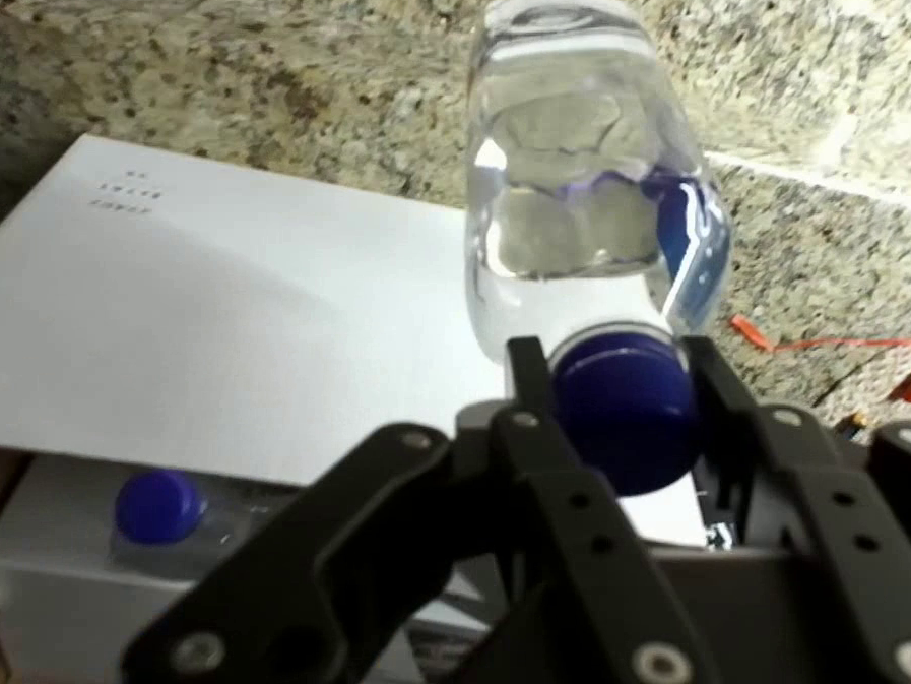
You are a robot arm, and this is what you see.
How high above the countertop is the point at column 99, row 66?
0.000 meters
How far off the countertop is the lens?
0.462 meters
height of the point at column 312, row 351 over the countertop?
0.176 meters
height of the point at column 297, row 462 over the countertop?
0.248 meters
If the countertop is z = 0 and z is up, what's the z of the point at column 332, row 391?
0.202 meters
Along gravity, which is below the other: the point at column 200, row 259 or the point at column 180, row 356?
the point at column 200, row 259
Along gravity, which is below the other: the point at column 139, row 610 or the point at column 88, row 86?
the point at column 88, row 86
